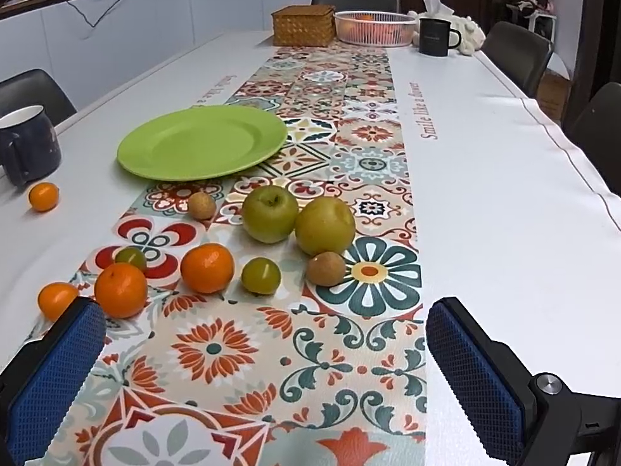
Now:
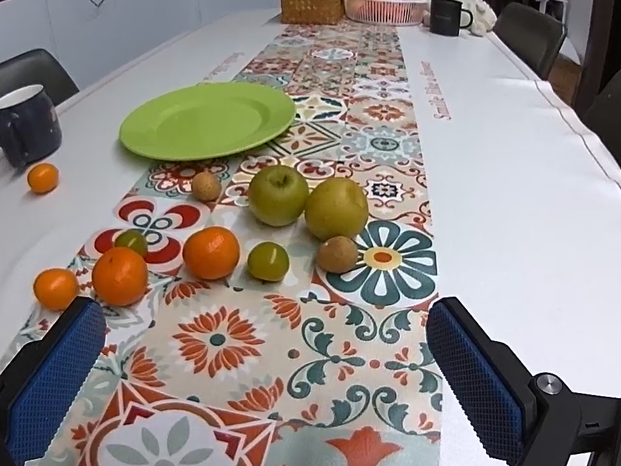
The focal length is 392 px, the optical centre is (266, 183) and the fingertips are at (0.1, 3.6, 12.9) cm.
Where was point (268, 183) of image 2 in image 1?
[260, 202]
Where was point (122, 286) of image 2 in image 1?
[123, 299]
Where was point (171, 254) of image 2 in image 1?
[169, 270]
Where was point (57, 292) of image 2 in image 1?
[60, 304]
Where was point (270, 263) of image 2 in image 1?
[262, 277]
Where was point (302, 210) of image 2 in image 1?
[293, 228]
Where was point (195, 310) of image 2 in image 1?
[192, 322]
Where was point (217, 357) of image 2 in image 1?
[213, 365]
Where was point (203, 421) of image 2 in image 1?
[201, 424]
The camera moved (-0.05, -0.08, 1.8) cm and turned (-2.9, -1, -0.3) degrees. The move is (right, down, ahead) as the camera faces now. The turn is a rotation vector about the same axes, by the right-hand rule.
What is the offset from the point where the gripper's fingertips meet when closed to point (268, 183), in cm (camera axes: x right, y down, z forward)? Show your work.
Match in image 1: (260, 202)
Lens distortion: small
Corrected for the turn = (260, 202) rotated by (2.9, 1, 0.3) degrees = (267, 182)
Shift in x = 267 - 268 = -1 px, too small to triangulate
Depth by eye ≈ 30.2 cm
Right of the camera = (x - centre x) * depth / focal length = (268 - 266) * 30.2 / 392 = 0.2 cm
Down from the camera = (y - centre y) * depth / focal length = (183 - 183) * 30.2 / 392 = 0.0 cm
Offset = (right, down, depth) - fingertips = (0.2, 0.0, 30.2) - (0.1, 3.6, 12.9) = (0.1, -3.6, 17.3) cm
Between the fingers? no
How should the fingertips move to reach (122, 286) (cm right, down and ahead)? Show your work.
Match in image 1: (123, 299)
Lens distortion: too large to triangulate
Depth by eye ≈ 24.2 cm
Right of the camera ≈ -9.6 cm
Down from the camera ≈ 6.9 cm
Offset = (right, down, depth) - fingertips = (-9.6, 6.9, 24.2) - (0.1, 3.6, 12.9) = (-9.7, 3.3, 11.3) cm
Between the fingers? no
